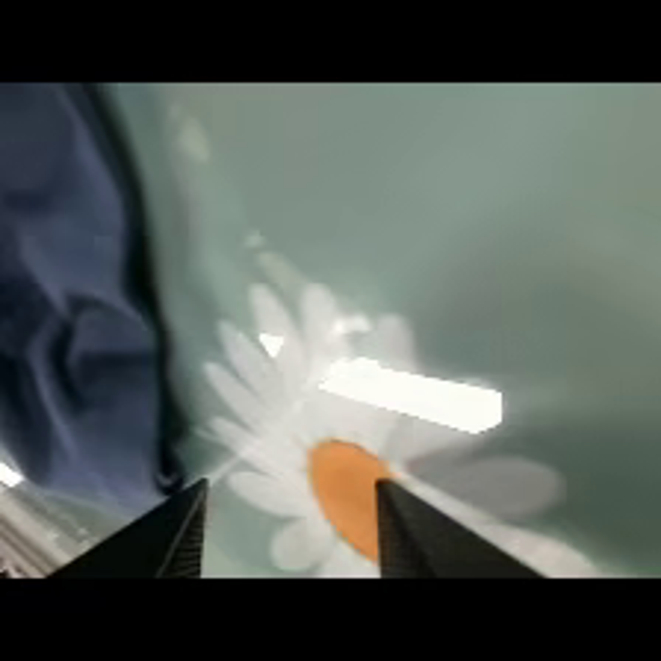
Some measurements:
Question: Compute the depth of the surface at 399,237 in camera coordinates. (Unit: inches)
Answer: Maybe 5 in.

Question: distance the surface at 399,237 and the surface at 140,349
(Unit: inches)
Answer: My estimate is 5 in.

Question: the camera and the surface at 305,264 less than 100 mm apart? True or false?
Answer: false

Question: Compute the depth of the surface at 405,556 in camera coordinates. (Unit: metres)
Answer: 0.17 m or so.

